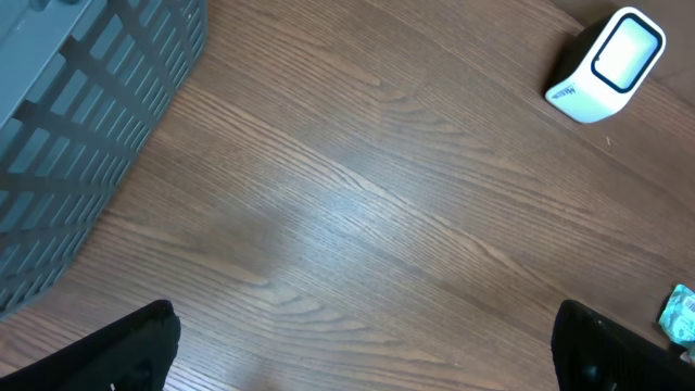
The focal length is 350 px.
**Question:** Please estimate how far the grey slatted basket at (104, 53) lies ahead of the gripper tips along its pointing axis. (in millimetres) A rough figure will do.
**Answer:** 139 millimetres

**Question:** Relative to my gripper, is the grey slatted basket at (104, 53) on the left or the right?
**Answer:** Left

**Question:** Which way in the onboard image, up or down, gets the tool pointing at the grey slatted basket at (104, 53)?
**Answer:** Up

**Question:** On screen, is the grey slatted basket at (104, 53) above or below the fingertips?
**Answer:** Above

